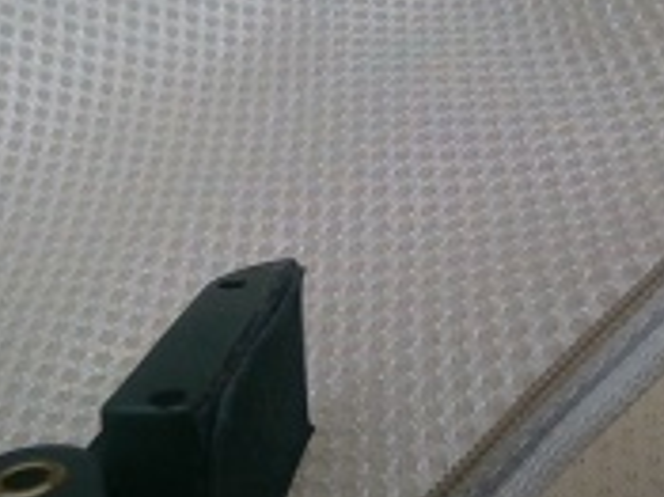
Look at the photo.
**Tell me if point x=24, y=468 is nearer to the camera than 33 mm. Answer yes or no.**
no

**Guess how far point x=206, y=479 is from the lens. Report lengths in millimeters. Number only.**
70

**distance camera point x=218, y=438
Report lengths in millimeters. Number only.**
72

**depth from camera for point x=271, y=100
Report lengths in millimeters. Number only.**
184

**How distant is point x=206, y=479 from point x=324, y=187, in millimeters? Number only.**
98

**What's the camera depth reading for point x=47, y=17, in millimeters? Number only.**
193

**I want to know how far point x=172, y=111 is from the camera. Report lengths in millimeters. Number only.**
184

